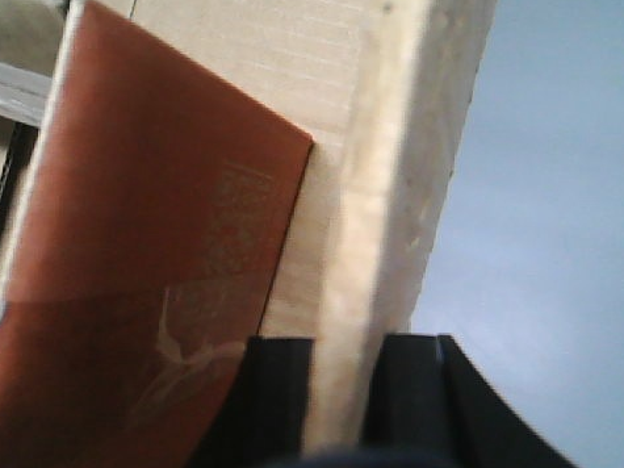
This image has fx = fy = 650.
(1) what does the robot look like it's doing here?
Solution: It's hard to tell from this one frame, but the gripper is right up against a tan, cardboard-like edge.
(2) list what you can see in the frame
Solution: A rust-coloured panel, a tan cardboard-like surface with a raised edge, dark gripper parts at the bottom, and a plain grey-blue area on the right.
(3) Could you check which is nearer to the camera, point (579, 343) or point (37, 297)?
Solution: point (37, 297)
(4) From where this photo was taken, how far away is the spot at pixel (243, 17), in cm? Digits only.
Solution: 28.4
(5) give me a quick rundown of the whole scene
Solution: It's a blurry close-up with a tan, cardboard-like edge running from top to bottom through the middle. A rust-coloured panel with faint pale markings fills much of the left, and the right side is plain grey-blue. Dark gripper parts show at the bottom, close to the tan edge.
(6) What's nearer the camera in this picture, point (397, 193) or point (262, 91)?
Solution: point (397, 193)
